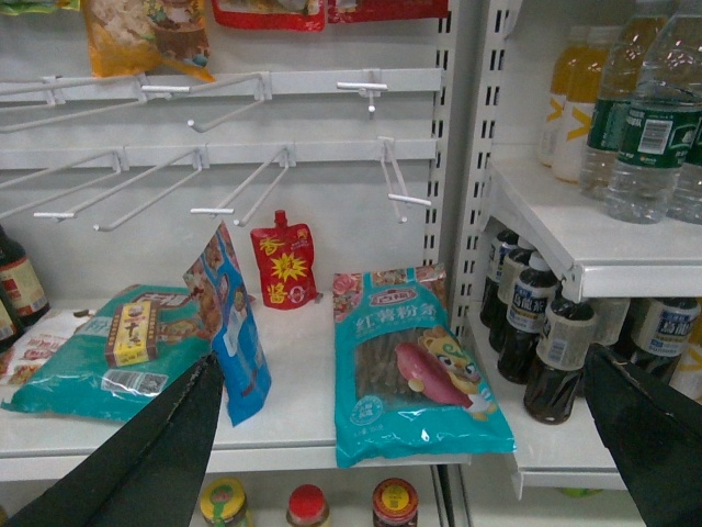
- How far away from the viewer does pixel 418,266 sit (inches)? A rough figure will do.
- 32 inches
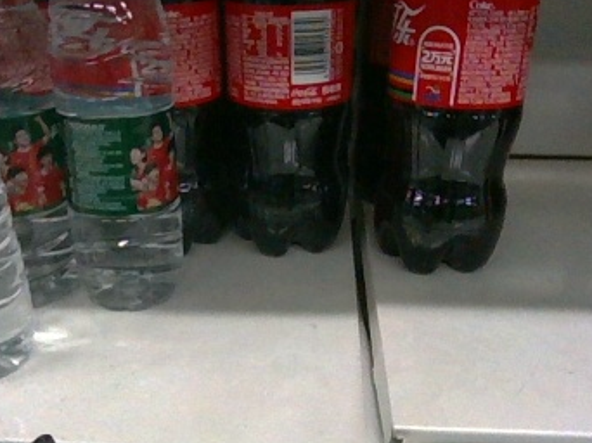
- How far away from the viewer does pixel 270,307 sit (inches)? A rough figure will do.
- 16 inches
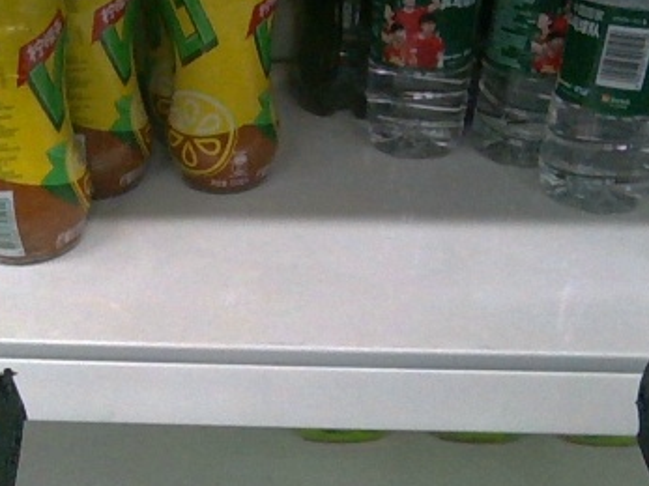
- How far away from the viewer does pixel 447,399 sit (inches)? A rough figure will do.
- 13 inches
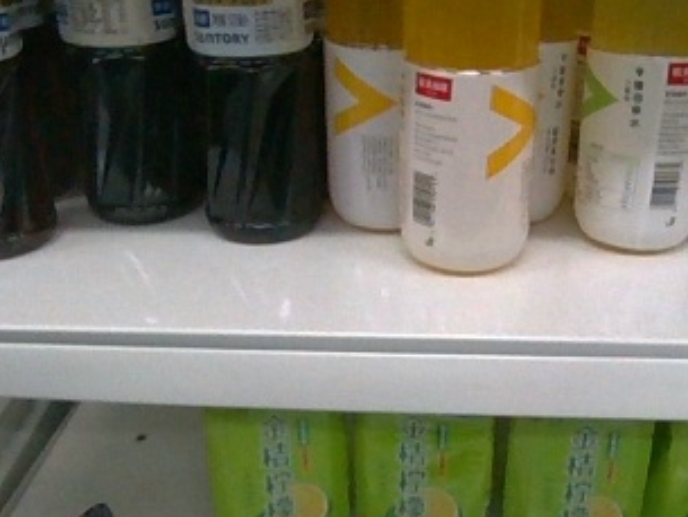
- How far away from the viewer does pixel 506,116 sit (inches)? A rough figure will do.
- 16 inches
